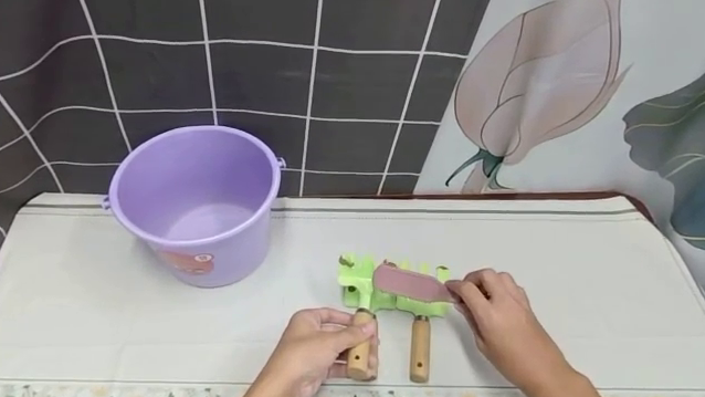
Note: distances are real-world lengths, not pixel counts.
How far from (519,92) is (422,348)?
37.9cm

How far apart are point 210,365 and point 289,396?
7.67 inches

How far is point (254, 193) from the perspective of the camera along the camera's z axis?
645 mm

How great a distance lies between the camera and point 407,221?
2.770 feet

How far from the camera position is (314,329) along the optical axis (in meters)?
0.559

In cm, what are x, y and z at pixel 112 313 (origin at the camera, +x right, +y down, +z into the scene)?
(-31.8, 16.8, 68.6)

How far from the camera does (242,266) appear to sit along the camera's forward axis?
70.5cm

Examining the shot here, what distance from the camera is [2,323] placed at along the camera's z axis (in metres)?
0.655

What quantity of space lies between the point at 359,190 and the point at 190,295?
0.998ft

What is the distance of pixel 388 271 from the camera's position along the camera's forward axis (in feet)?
2.105

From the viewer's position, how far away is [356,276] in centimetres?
68.0

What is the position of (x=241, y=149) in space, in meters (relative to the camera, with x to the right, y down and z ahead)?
(-0.141, -0.069, 0.649)

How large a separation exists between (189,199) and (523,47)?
1.501ft

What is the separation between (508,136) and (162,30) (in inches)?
19.25

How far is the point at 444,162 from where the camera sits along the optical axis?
79.1cm

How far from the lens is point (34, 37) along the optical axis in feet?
1.588

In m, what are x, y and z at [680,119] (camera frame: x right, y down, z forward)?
(0.451, -0.123, 0.742)

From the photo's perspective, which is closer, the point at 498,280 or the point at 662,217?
the point at 498,280

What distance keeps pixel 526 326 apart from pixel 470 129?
0.309 meters

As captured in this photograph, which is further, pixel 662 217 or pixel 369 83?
pixel 662 217
